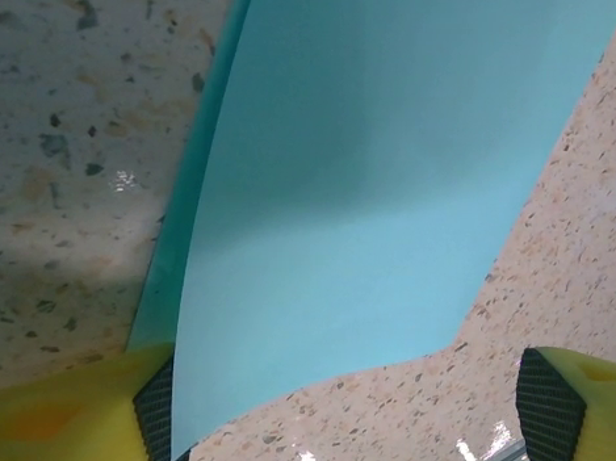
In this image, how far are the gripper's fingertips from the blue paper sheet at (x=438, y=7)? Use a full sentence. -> The separation between the fingertips and the blue paper sheet at (x=438, y=7) measures 6.7 centimeters.
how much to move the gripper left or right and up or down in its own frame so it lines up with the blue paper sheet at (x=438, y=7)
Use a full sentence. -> Move the gripper 1.4 centimeters to the right and 5.9 centimeters up.
